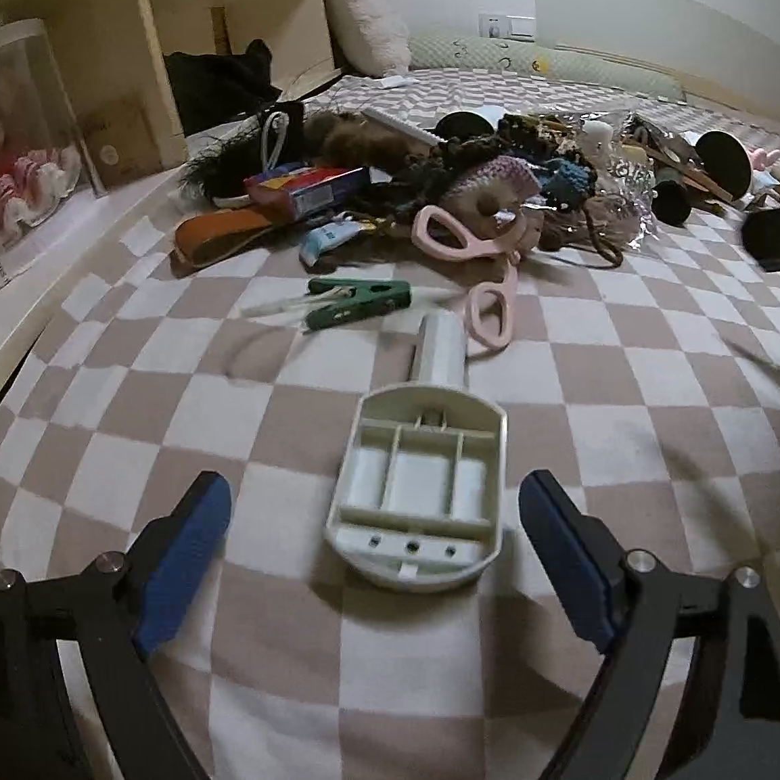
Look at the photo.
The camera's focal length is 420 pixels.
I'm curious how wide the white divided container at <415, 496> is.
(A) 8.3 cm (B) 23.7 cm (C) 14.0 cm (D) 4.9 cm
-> (D)
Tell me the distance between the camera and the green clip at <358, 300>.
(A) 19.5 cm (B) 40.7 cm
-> (A)
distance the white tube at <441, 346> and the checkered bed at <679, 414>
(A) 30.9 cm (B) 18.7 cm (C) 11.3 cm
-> (C)
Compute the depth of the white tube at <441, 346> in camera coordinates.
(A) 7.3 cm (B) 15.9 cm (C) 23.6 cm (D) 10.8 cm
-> (B)
